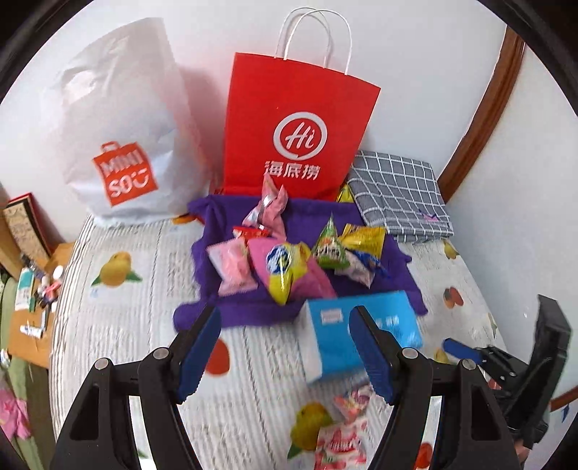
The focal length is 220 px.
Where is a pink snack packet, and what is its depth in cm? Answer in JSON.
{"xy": [227, 256], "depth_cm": 28.8}
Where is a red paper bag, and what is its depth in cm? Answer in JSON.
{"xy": [298, 119], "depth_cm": 28.3}
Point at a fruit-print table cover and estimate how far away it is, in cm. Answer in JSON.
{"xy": [127, 280], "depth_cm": 25.9}
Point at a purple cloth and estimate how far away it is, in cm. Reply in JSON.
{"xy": [306, 217], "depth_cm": 41.0}
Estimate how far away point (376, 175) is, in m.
0.47
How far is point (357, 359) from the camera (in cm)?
20.8
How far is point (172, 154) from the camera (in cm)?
25.0
